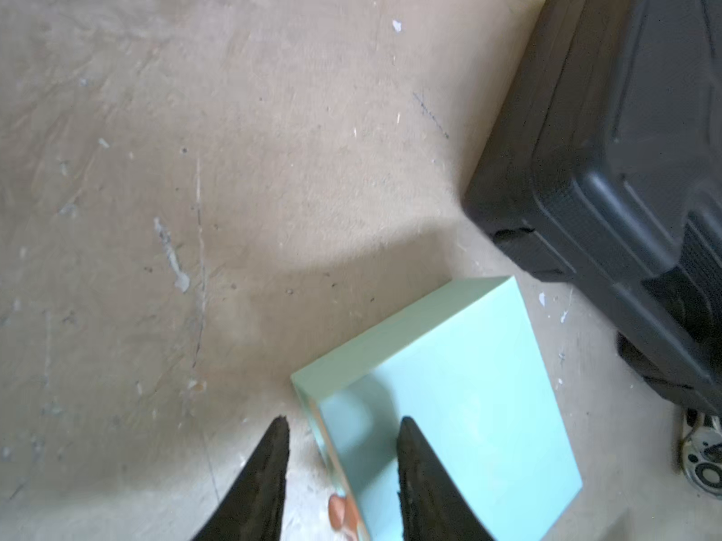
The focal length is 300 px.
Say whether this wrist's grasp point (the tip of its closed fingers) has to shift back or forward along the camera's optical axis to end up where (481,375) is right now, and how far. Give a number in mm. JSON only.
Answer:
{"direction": "forward", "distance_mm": 18}

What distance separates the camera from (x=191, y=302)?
0.348 ft

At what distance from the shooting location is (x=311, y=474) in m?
0.121

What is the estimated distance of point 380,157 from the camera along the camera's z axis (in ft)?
0.476

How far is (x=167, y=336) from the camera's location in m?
0.102

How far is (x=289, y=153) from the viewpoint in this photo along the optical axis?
125mm

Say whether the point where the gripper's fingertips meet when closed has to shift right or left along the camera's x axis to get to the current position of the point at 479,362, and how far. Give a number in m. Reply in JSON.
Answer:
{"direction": "right", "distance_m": 0.049}

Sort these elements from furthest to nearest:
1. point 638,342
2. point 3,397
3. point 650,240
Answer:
point 638,342, point 650,240, point 3,397

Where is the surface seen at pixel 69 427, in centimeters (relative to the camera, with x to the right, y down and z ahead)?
(-9.0, 4.5, 8.9)

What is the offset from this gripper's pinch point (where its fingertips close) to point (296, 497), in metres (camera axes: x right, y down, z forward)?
(-0.020, 0.033, 0.022)

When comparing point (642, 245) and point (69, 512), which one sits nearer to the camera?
point (69, 512)

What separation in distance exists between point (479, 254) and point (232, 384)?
0.444 feet

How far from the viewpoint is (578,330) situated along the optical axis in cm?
20.3

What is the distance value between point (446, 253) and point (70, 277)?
5.99 inches

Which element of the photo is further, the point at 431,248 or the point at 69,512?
the point at 431,248

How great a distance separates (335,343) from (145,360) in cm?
6.9

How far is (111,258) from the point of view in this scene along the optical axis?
0.317ft

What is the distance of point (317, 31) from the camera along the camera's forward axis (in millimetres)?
135

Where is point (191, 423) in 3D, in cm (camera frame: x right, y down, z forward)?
(-6.0, 5.0, 10.4)

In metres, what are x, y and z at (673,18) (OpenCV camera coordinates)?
(0.140, -0.107, 0.143)

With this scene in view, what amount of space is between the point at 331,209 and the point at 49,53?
0.347ft

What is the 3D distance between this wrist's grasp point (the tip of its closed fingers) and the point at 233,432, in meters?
0.044

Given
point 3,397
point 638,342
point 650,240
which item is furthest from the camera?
point 638,342

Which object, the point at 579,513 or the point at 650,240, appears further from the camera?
the point at 579,513

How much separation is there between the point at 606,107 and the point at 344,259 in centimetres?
11.2

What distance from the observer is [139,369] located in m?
0.098

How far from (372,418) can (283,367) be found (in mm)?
42
